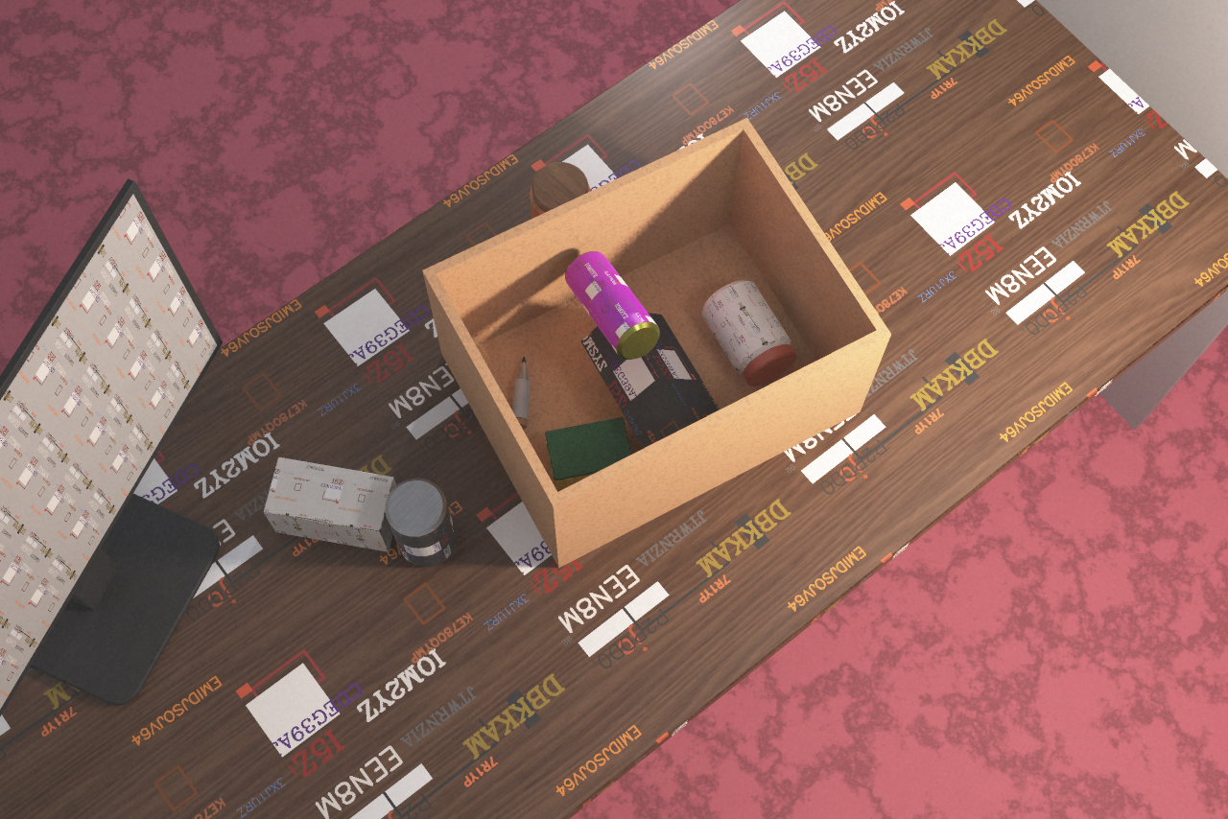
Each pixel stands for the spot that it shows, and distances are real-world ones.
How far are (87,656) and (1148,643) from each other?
5.085 feet

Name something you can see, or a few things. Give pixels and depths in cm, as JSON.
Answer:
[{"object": "marker", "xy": [521, 395], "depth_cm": 183.6}, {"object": "can", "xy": [420, 522], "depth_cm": 167.2}]

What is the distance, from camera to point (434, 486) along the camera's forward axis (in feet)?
5.535

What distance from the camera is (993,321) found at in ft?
6.230

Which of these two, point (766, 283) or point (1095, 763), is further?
point (1095, 763)

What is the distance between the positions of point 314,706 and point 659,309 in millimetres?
614

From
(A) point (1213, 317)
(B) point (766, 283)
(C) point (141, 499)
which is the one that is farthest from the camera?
(A) point (1213, 317)

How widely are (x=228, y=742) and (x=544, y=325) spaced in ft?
1.965

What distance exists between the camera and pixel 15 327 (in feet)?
8.495

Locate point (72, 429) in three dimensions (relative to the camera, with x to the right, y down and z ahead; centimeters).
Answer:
(-52.0, 1.9, 151.2)

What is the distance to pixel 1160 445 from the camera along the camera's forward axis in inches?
99.33

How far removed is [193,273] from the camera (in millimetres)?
2628

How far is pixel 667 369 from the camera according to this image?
5.812 feet

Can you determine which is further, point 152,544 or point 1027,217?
point 1027,217

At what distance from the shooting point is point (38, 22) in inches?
110.78

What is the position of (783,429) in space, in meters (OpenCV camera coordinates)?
(0.188, 0.022, 1.753)

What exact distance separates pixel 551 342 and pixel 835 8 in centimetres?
60.7

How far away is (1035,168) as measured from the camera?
1.979 m
